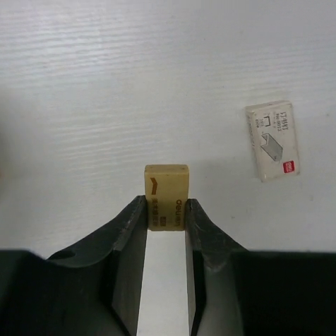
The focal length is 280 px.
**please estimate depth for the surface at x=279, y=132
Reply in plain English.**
Close to 19.6 centimetres.

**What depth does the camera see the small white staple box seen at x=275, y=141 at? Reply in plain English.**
Estimated at 19.8 centimetres.

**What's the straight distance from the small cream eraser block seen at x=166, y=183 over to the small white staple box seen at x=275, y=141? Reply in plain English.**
Roughly 10.5 centimetres.

